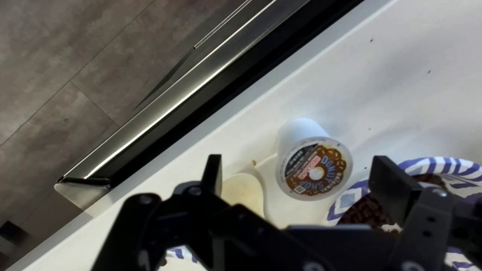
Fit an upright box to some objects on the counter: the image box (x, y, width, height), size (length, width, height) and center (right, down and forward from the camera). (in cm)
1. cream plastic object: [275, 118, 77, 83]; [4.8, 4.6, 4.9]; [4.7, 1.3, 19.7] cm

